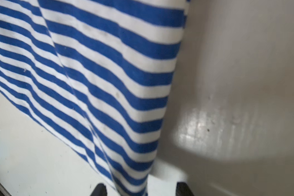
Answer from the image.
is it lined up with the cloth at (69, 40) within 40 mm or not Nope
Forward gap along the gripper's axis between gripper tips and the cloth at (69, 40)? Approx. 1.1 in
